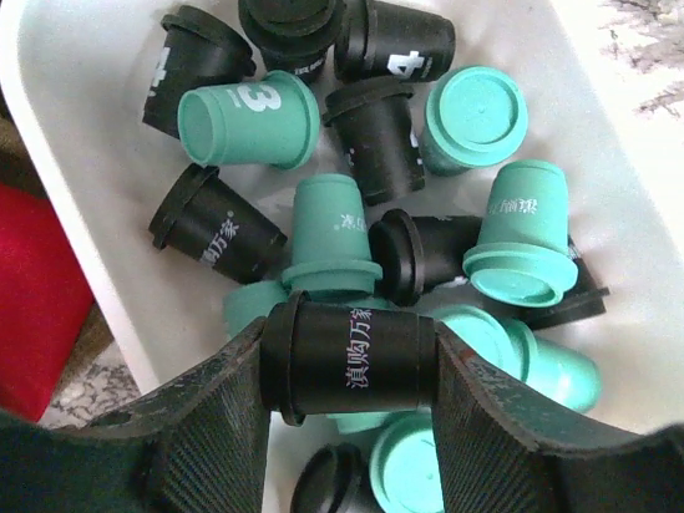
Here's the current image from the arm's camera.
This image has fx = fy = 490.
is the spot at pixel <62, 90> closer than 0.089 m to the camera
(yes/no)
No
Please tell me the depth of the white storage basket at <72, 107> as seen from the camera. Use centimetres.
15.6 cm
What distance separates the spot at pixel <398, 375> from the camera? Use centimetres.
12.2 cm
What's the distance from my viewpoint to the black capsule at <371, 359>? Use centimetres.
12.3 cm
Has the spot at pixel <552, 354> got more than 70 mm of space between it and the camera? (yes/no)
Yes
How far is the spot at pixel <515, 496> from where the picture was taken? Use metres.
0.064 m
